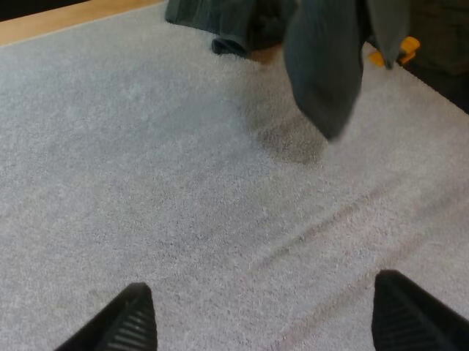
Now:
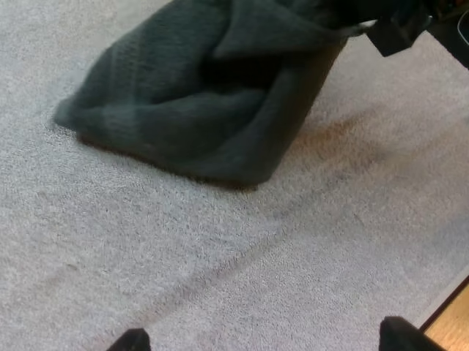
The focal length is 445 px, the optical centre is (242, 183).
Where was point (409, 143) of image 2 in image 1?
[438, 208]
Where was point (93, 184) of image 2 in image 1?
hidden
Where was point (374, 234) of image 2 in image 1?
hidden
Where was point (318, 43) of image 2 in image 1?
moved
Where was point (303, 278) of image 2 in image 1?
out of view
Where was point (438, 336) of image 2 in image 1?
out of view
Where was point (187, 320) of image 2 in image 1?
out of view
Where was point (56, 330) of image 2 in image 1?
out of view
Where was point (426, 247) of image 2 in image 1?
out of view
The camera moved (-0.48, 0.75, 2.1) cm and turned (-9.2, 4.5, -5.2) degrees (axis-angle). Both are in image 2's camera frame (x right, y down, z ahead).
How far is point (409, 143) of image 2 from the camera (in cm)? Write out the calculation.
Match in image 1: (438, 208)
Lens distortion: small
With the camera's turn undone = (438, 208) rotated by (9.2, -4.5, 5.2) degrees = (398, 152)
Shift in x = 398 − 409 = -11 px
Pixels from centre = 398 − 242 = 156 px
Depth = (focal length × move right − pixels from centre × move ahead) ÷ shift = (445 × (-0.48) − 156 × 2.1) ÷ (-11) = (-213.6 − 327.6) ÷ (-11) = -541.2 ÷ (-11) = 49.2 cm
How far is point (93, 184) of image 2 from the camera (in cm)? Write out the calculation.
Match in image 1: hidden, so can't triangulate
Depth ≈ 36.8 cm
